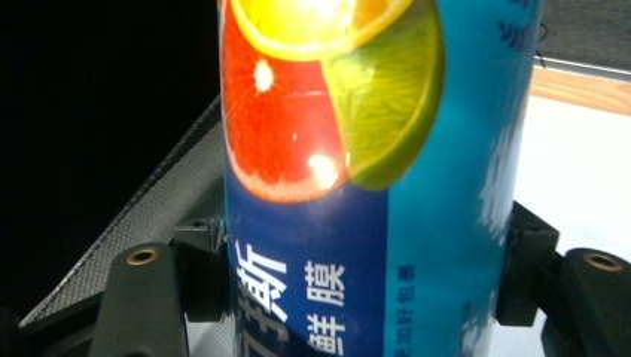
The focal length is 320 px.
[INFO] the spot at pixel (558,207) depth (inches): 10.8
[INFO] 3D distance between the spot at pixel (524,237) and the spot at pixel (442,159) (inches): 1.5
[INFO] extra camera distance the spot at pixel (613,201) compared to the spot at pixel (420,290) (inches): 8.4
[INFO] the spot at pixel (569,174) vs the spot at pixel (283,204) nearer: spot at pixel (283,204)
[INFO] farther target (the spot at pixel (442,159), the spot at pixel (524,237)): spot at pixel (524,237)
